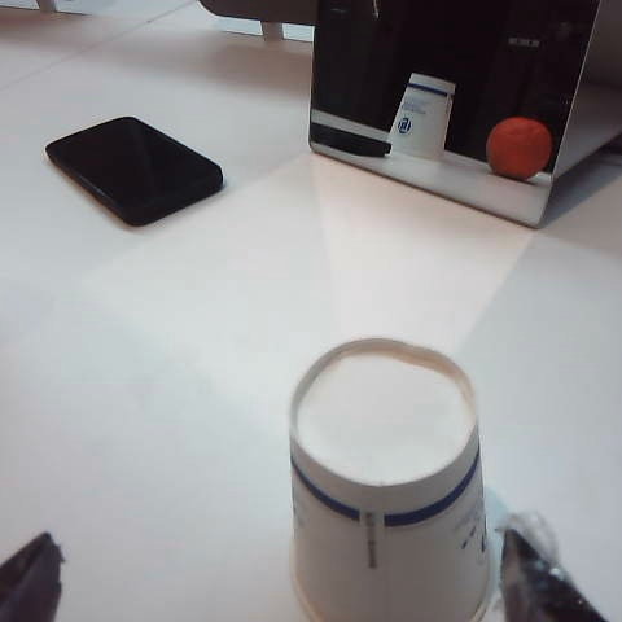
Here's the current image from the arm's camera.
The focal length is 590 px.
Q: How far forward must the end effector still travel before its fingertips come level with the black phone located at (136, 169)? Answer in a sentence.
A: Along the gripper's pointing direction, the black phone located at (136, 169) lies ahead of the fingertips by 36.8 cm.
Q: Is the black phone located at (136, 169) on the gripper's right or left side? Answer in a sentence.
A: In the photo, the black phone located at (136, 169) is found to the left of the gripper.
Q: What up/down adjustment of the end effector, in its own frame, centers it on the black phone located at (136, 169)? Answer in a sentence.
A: The gripper's vertical error to the black phone located at (136, 169), expressed in its own frame, is 6.0 cm down.
